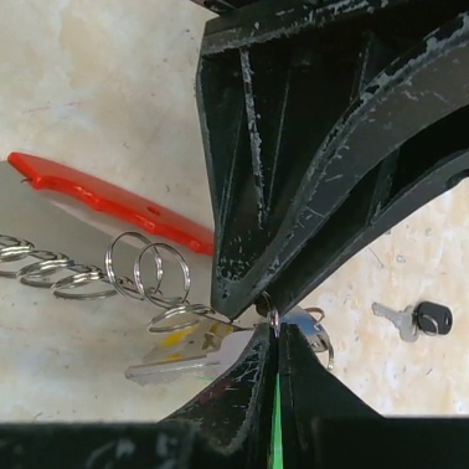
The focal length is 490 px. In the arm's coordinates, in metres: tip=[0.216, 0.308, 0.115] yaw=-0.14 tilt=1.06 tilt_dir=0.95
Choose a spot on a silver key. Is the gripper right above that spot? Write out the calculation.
Silver key: pixel (402, 320)
Going straight down, the gripper lands at: (141, 313)
Error right in the image ≈ 0.190 m
Error up in the image ≈ -0.014 m
Image right, in the arm's axes = (cos(yaw), sin(yaw)) = (cos(-0.14), sin(-0.14)) = (0.990, -0.140)
Image up, in the arm's axes = (-sin(yaw), cos(yaw)) = (0.140, 0.990)
Move = error right * image right + error up * image up = 0.190 * (0.990, -0.140) + (-0.014) * (0.140, 0.990) = (0.186, -0.040) m
Goal = tip + move = (0.216, 0.308) + (0.186, -0.040) = (0.402, 0.268) m
Distance to move = sqrt(0.186^2 + (-0.040)^2) = 0.190 m
Lined up (within 0.02 m)? 0.190 >= 0.02, so no
